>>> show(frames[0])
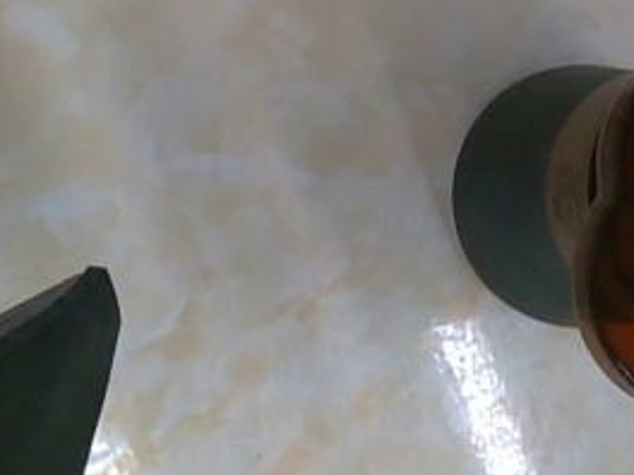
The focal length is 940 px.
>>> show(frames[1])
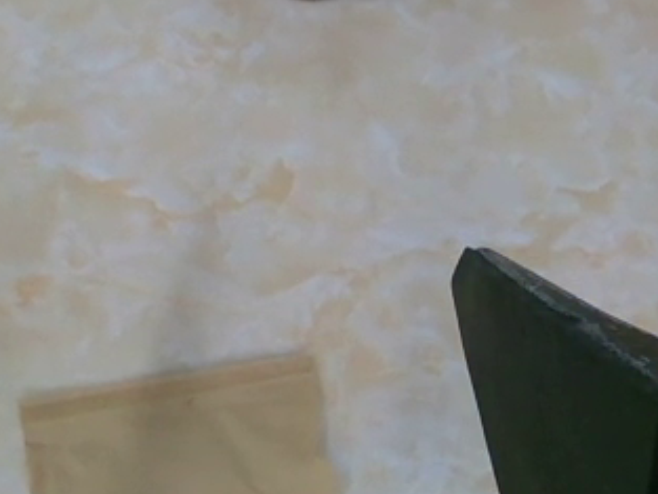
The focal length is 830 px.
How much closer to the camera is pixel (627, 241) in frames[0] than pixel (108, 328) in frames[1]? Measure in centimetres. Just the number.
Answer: 14.1
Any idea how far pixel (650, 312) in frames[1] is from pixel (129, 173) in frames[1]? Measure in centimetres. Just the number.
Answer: 22.8
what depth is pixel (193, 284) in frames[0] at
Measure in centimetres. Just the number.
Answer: 31.6
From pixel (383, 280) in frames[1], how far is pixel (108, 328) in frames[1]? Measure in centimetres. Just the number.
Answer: 11.5
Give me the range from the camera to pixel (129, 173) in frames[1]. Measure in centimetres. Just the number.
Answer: 34.9
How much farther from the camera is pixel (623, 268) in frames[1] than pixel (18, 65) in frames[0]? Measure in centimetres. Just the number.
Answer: 6.2
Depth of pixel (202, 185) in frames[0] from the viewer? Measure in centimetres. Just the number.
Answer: 31.5
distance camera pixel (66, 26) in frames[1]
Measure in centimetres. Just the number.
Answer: 36.4
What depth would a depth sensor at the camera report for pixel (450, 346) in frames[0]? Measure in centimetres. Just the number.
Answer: 32.4
